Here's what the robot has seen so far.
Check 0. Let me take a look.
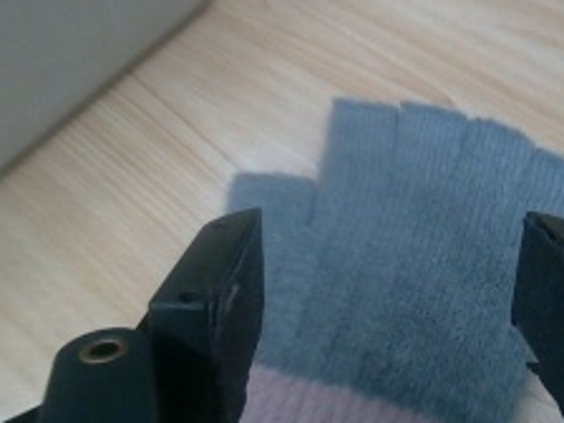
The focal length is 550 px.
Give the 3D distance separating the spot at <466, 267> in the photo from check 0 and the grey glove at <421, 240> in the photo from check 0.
approx 0.6 in
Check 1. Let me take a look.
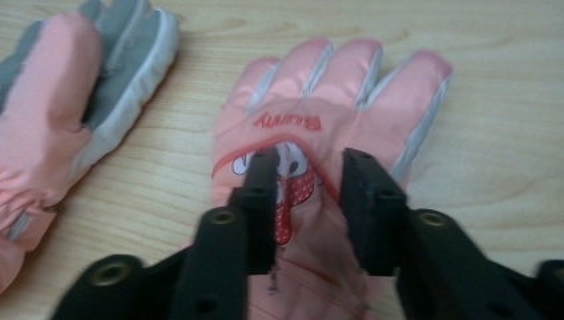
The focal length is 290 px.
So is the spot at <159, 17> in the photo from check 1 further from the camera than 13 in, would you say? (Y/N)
N
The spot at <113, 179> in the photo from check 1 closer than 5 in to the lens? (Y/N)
N
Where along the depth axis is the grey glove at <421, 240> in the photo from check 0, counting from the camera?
Roughly 6.4 in from the viewpoint.
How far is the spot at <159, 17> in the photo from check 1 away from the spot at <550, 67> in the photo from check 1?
Straight line: 9.7 in.
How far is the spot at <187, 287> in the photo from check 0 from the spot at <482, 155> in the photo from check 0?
My estimate is 5.2 in.
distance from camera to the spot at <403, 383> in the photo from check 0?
5.5 in from the camera.
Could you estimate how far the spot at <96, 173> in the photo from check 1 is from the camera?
Roughly 7.0 in from the viewpoint.
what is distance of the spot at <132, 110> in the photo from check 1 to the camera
6.9 in.
